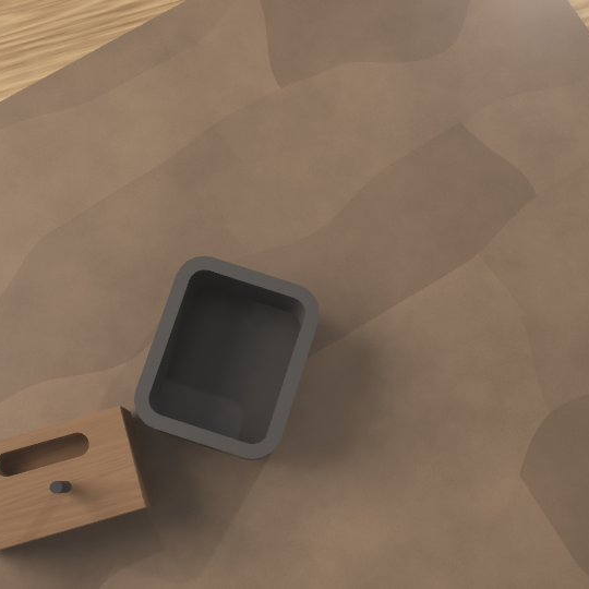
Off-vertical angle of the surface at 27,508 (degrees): 90
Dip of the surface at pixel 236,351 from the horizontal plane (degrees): 0
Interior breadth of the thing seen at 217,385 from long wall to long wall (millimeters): 59
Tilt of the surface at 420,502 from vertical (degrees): 90
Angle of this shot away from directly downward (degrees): 11
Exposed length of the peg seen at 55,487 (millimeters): 24
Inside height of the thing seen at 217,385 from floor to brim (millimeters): 42
